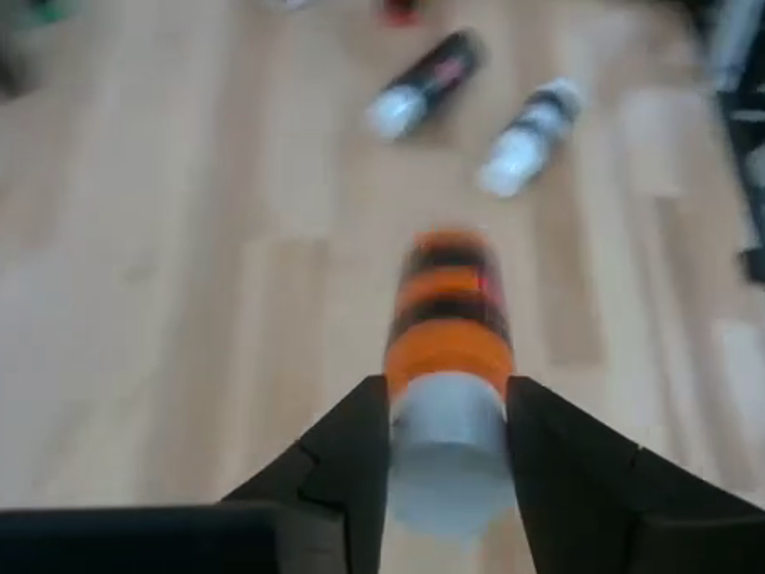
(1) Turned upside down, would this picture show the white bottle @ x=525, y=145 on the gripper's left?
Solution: yes
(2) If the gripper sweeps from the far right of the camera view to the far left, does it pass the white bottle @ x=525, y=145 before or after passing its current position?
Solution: before
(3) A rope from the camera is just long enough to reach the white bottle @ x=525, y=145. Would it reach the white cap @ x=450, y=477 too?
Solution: yes
